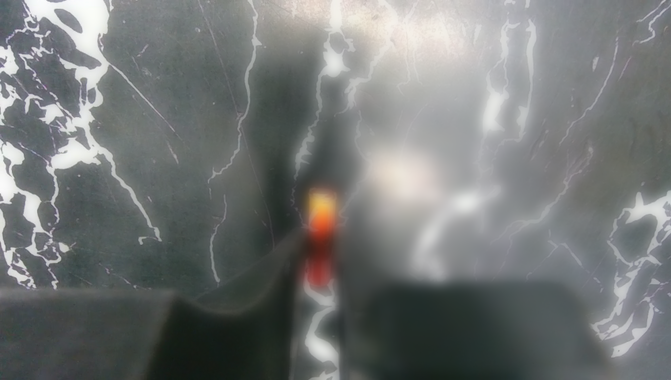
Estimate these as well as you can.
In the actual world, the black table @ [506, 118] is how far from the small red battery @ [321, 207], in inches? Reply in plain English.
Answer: ~3.2 inches
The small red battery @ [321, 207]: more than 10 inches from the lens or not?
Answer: No
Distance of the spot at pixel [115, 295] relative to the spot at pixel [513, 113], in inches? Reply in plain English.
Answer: 5.7 inches or so.
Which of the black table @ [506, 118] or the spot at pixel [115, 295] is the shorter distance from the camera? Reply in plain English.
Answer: Looks like the spot at pixel [115, 295].
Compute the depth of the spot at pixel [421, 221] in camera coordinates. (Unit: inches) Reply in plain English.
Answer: 6.0 inches from the camera.
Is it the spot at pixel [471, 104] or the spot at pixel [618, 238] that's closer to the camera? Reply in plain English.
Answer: The spot at pixel [471, 104] is the nearer one.
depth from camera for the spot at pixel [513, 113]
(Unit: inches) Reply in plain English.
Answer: Approximately 5.4 inches.
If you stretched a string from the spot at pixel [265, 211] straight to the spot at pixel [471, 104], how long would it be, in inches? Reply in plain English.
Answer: Approximately 3.7 inches.
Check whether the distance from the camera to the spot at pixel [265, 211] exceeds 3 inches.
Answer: Yes
